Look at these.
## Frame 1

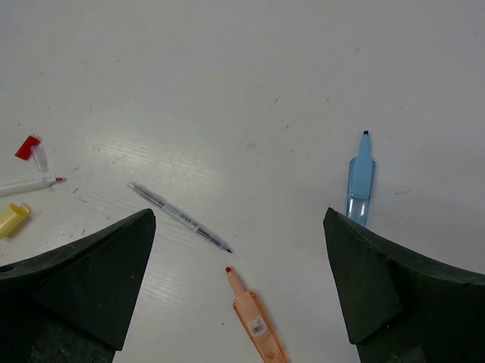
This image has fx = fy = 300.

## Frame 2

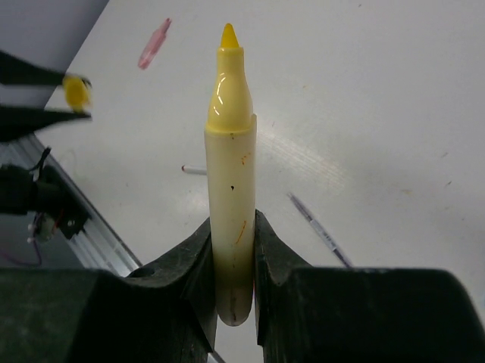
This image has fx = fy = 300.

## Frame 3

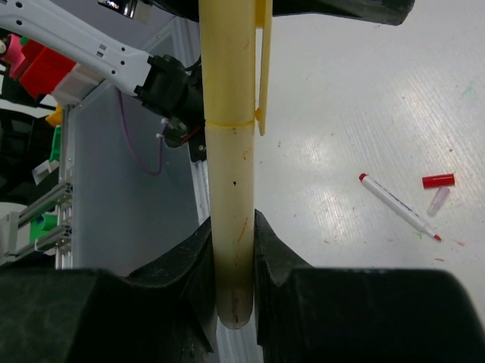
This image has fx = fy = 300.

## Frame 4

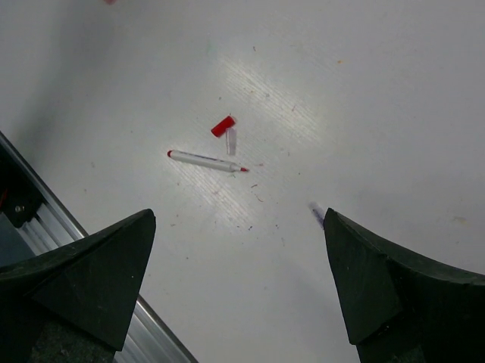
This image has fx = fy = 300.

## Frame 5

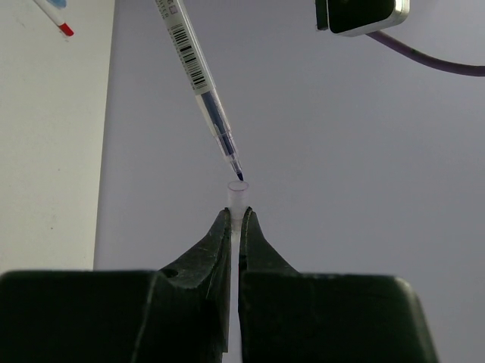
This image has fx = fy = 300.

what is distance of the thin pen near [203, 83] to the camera It's about 11.7 cm away.
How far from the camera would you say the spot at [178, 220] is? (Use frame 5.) I'd say 64.3 cm.
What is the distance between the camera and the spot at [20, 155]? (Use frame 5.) Estimated at 42.7 cm.
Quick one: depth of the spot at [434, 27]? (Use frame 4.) That's 31.4 cm.
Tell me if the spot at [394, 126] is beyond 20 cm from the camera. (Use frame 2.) Yes
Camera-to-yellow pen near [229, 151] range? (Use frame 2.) That's 8.1 cm.
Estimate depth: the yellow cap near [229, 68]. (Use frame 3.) The depth is 7.5 cm.
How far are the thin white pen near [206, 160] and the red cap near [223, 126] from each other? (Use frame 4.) Best guess: 4.8 cm.
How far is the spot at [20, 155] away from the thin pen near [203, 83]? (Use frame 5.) Looks like 44.0 cm.
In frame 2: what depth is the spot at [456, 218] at Somewhere near 34.4 cm.
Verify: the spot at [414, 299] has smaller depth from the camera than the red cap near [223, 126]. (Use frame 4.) Yes
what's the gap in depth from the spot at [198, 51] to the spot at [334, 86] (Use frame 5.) Depth difference is 57.2 cm.
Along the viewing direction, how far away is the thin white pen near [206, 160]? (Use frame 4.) Looks like 38.2 cm.
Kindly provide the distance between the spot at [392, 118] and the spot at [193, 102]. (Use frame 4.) Just about 24.6 cm.
